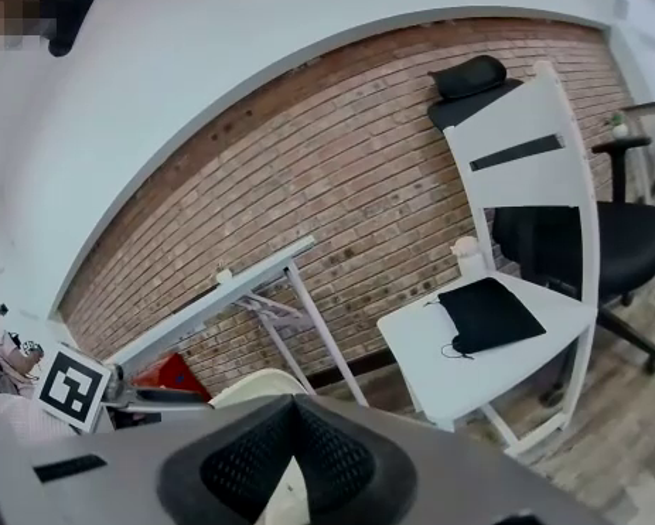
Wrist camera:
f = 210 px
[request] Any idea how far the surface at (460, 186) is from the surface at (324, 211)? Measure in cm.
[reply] Straight line: 58.9 cm.
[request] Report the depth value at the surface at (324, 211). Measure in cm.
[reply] I'd say 87.8 cm.
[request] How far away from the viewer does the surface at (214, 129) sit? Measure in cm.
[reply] Close to 81.9 cm.
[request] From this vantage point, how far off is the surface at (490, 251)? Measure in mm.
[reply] Somewhere near 563 mm.
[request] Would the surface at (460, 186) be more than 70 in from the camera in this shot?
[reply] no
